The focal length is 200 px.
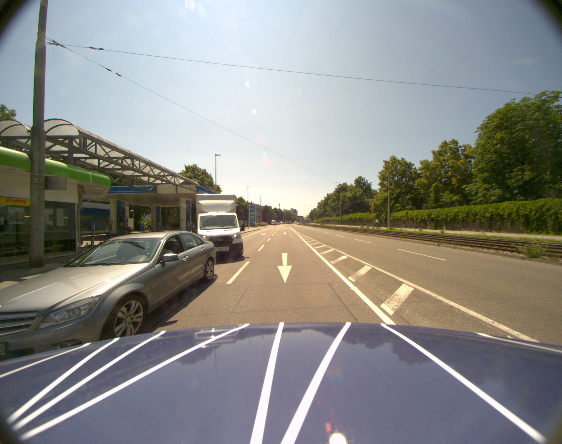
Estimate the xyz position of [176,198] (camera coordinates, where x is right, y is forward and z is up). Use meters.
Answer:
(-13.34, 24.85, 3.26)

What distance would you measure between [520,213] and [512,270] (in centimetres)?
1787

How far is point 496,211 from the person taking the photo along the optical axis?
19519 millimetres

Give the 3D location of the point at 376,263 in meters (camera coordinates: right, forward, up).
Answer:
(3.55, 7.39, -1.49)

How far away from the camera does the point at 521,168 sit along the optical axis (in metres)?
19.3

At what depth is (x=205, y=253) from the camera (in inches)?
213

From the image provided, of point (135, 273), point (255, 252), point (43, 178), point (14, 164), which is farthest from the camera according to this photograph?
point (255, 252)

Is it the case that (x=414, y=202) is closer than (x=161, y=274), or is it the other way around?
(x=161, y=274)

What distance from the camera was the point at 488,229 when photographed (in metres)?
20.6

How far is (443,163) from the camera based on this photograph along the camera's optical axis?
35.1 metres

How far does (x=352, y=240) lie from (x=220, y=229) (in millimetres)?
11841

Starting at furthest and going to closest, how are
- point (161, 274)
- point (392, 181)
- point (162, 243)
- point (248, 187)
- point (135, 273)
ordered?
1. point (248, 187)
2. point (392, 181)
3. point (162, 243)
4. point (161, 274)
5. point (135, 273)

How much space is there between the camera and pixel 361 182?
73.3 meters

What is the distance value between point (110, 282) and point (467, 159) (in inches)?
1878

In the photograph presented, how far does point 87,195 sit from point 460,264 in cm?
1890

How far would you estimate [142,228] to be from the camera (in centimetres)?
3804

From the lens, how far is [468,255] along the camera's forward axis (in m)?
9.03

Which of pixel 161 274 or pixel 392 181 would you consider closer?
pixel 161 274

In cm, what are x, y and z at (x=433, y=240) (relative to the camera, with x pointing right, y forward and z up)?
(1221, 1589, -133)

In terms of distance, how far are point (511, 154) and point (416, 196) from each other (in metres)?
16.4

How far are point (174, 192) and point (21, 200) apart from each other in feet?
45.5

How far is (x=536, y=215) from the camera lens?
54.0 feet

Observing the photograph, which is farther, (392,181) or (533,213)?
(392,181)
